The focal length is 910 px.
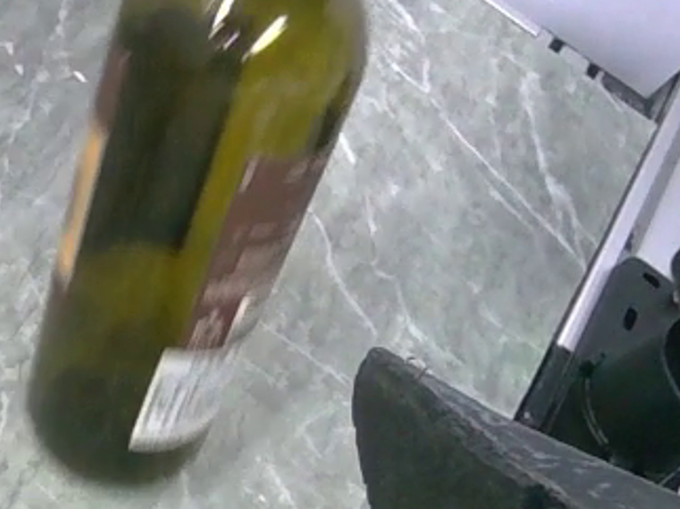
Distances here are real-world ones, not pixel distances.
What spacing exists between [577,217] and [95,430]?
34.6 cm

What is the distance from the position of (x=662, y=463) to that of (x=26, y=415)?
28.3cm

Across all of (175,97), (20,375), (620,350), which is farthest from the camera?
(620,350)

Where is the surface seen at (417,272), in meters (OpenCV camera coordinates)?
(0.037, 0.009, 0.496)

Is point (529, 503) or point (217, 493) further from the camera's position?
point (217, 493)

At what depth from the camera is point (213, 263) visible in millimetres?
277

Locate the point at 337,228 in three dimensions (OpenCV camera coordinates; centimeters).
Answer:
(-0.3, -1.4, 48.6)

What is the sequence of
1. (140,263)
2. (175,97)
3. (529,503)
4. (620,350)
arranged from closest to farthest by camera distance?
1. (529,503)
2. (175,97)
3. (140,263)
4. (620,350)

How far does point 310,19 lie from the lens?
245 millimetres

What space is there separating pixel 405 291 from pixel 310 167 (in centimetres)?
21.8

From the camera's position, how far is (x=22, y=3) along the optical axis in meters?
0.47

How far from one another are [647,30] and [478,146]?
18.9cm

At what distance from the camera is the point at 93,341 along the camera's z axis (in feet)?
0.97

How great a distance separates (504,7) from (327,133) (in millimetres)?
425

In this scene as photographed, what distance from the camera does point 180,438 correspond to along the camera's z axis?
33.1 cm

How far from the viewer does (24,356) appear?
1.226ft

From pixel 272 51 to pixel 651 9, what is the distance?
0.49m

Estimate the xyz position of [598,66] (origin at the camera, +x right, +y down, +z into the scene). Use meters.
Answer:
(0.174, -0.131, 0.690)

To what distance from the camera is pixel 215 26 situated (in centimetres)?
23.7

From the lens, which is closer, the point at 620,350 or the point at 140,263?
the point at 140,263

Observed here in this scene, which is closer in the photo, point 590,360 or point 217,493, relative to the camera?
point 217,493

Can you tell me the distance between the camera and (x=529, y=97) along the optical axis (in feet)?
1.99

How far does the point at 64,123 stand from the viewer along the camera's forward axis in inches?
17.42
